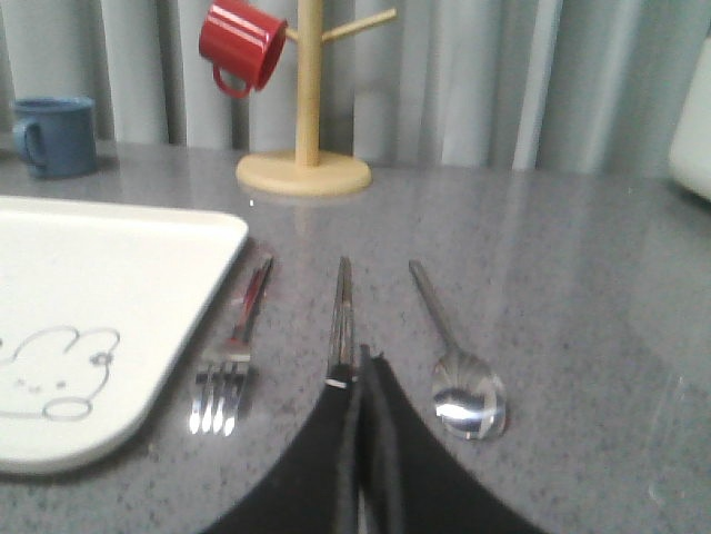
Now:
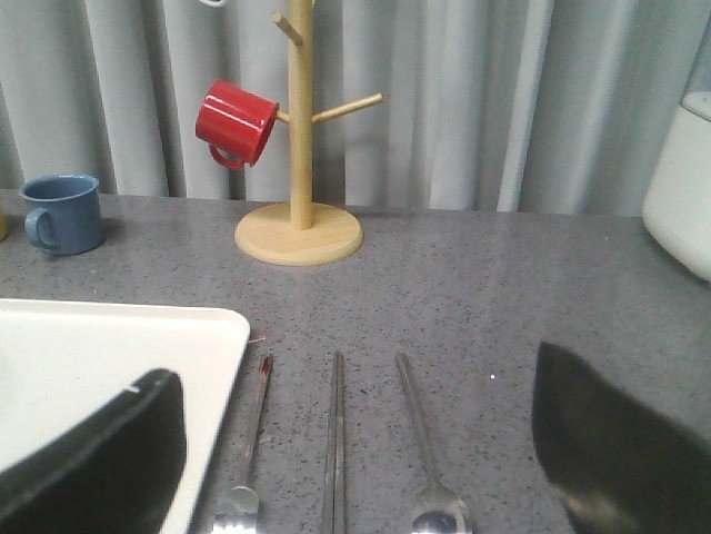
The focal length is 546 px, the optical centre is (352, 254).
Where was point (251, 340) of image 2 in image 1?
[249, 246]
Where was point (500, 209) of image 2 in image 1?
[516, 166]
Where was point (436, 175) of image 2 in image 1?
[449, 126]
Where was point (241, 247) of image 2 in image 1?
[242, 180]
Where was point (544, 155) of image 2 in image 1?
[563, 109]
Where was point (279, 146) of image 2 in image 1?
[287, 88]
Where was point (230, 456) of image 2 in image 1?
[220, 330]
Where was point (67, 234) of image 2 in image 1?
[56, 153]
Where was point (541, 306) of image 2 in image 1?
[566, 234]
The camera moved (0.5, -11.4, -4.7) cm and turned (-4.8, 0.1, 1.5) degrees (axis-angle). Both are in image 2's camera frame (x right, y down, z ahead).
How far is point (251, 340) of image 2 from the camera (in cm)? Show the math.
Match in image 1: (249, 246)
Lens distortion: small
With the camera's turn undone = (249, 246) rotated by (4.8, -0.1, -1.5) degrees = (247, 203)
Disparity in y = 203 − 340 = -137 px
Pixels from centre = 203 − 254 = -51 px
Depth = (focal length × move down − pixels from centre × move ahead) / disparity = (546 × (-11.4) − (-51) × (-4.7)) / (-137) = (-6224.4 − 239.7) / (-137) = -6464.1 / (-137) = 47.2 cm
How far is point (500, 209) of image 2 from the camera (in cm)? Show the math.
Match in image 1: (516, 166)
Lens distortion: small
With the camera's turn undone = (516, 166) rotated by (4.8, -0.1, -1.5) degrees = (515, 114)
Disparity in y = 114 − 209 = -95 px
Pixels from centre = 114 − 254 = -140 px
Depth = (focal length × move down − pixels from centre × move ahead) / disparity = (546 × (-11.4) − (-140) × (-4.7)) / (-95) = (-6224.4 − 658) / (-95) = -6882.4 / (-95) = 72.4 cm
